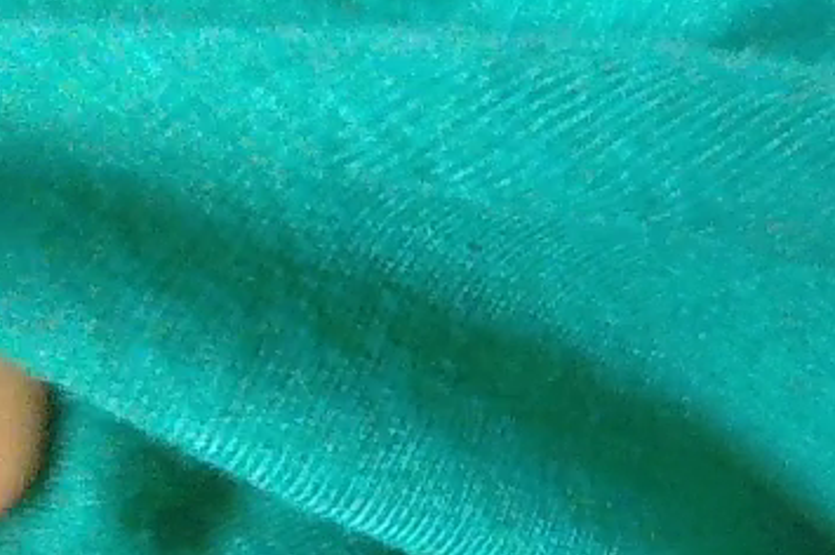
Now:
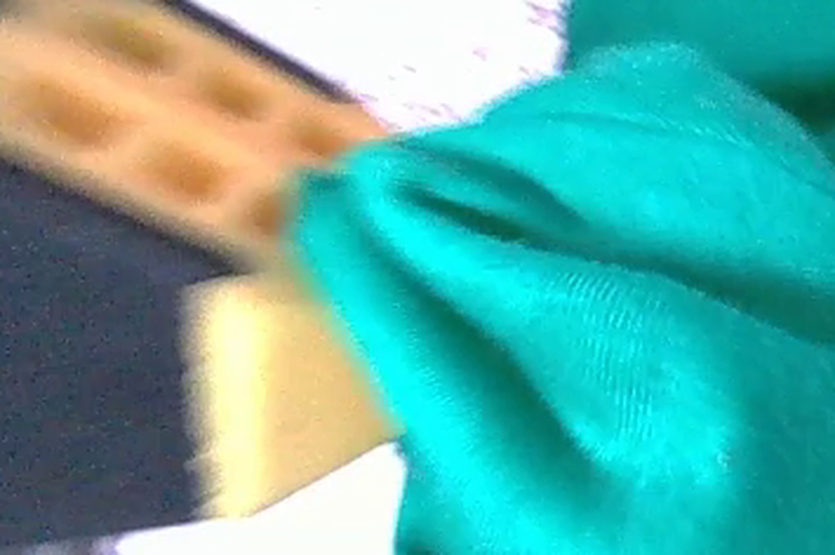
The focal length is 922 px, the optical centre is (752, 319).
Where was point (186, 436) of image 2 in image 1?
out of view
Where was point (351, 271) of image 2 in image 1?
moved
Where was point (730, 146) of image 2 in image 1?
moved
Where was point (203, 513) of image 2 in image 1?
out of view
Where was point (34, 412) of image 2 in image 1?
out of view
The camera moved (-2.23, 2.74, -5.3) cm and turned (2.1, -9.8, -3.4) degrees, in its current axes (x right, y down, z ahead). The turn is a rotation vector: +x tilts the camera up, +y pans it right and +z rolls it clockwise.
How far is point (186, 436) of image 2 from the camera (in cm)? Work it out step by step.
In image 1: out of view, so can't triangulate
Depth ≈ 9.8 cm
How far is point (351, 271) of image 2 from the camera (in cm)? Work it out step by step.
In image 1: it moved, so can't triangulate
Depth ≈ 8.5 cm
